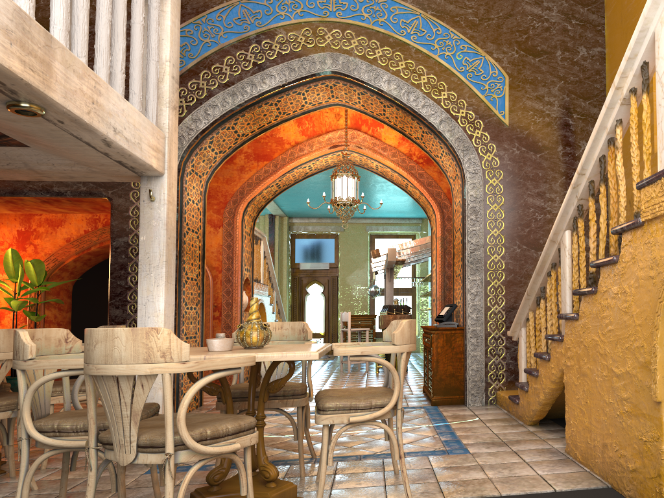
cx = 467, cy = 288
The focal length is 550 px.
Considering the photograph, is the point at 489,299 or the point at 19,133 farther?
the point at 489,299

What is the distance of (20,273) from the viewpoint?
8.90 m

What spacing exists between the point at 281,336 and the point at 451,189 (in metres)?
4.37

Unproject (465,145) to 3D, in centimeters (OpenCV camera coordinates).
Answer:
(-2, -190, 735)

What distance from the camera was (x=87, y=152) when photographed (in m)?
4.10

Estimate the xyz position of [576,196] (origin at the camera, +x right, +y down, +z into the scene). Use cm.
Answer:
(91, -76, 458)

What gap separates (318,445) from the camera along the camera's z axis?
17.0ft

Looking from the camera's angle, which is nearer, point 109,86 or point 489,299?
point 109,86

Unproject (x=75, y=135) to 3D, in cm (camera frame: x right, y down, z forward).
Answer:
(-264, -103, 372)

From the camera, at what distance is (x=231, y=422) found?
2.85 m

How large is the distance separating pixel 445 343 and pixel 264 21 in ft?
15.8

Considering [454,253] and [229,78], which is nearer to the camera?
[229,78]

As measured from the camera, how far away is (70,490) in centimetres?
396

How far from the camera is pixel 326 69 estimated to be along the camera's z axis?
7.11 m

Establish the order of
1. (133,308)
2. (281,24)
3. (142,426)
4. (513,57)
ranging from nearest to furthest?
(142,426) → (133,308) → (281,24) → (513,57)

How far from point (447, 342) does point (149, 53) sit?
4560mm

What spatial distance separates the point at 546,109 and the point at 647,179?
4816 mm

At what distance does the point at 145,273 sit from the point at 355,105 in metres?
4.37

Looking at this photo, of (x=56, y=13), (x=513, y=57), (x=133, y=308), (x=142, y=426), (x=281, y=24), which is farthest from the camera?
(x=513, y=57)

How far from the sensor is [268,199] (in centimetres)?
1094

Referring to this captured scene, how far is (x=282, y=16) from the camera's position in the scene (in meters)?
7.15

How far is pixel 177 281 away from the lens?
6.82m

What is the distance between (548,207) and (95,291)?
8543 millimetres
